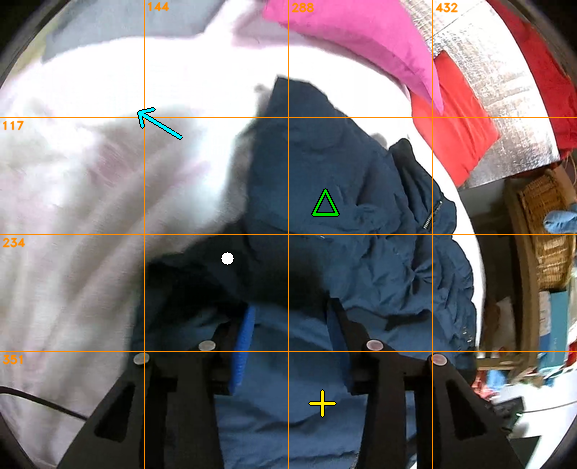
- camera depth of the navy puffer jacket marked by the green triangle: 15cm
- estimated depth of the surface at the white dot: 12cm
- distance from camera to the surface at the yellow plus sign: 13cm
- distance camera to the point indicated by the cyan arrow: 12cm
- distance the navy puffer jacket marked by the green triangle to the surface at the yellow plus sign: 15cm
